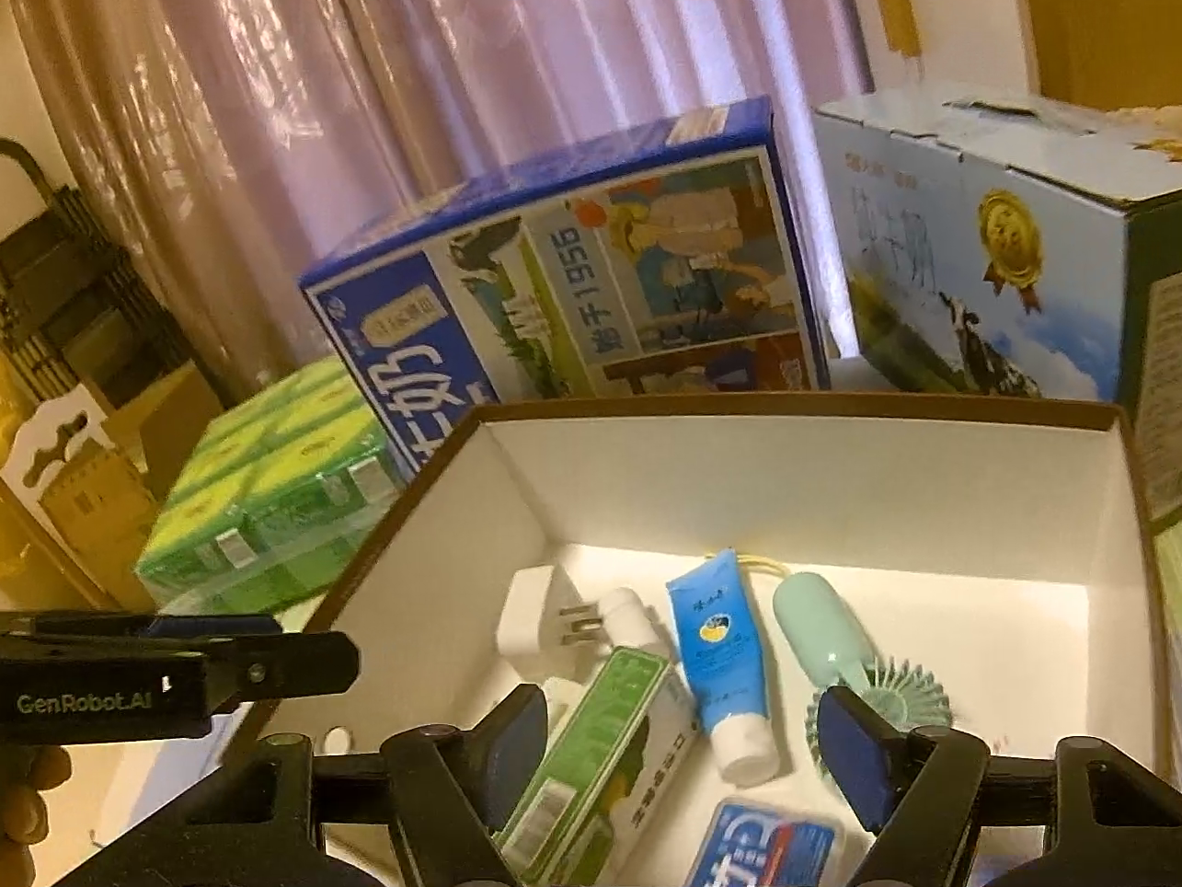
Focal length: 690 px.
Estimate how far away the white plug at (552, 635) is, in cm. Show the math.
True size: about 5.9 cm
Opposite edges: (510, 589), (583, 669)
Size in the image = sqrt((583 - 510)^2 + (669 - 589)^2) = 108 px
Distance = focal length * true size / size in the image = 690 * 5.9 / 108 = 37.7 cm
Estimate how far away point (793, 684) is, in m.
0.334
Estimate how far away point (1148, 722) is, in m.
0.167
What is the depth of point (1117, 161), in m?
0.217
